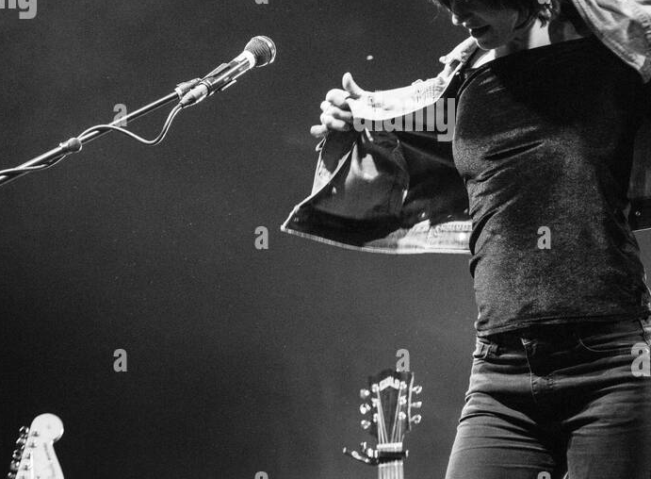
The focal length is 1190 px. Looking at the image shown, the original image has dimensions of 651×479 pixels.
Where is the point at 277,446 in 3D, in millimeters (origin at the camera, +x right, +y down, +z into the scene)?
(-132, 576, 3377)

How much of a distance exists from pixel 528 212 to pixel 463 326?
1.08m

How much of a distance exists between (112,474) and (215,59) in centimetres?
119

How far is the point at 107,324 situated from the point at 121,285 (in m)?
0.12

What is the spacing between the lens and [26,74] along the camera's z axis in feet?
11.2

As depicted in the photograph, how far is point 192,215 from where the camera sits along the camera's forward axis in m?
3.42

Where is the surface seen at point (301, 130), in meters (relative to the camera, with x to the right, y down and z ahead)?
(-0.07, -0.31, 3.36)

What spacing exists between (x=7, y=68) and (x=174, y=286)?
30.9 inches

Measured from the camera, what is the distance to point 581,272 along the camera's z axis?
7.39 ft

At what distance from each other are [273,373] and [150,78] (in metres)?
0.91

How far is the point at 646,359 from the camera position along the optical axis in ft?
7.29

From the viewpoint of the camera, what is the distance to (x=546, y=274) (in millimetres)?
2266

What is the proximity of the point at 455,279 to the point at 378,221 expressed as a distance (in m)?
0.51

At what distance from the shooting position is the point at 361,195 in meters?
2.94

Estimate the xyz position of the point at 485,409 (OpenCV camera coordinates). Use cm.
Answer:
(31, 33, 230)

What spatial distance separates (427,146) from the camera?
283 centimetres

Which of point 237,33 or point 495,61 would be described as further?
point 237,33

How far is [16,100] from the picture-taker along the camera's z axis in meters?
3.43

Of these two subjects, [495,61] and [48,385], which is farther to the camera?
[48,385]

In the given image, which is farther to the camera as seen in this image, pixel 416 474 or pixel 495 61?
pixel 416 474

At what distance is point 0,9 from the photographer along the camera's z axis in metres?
3.41
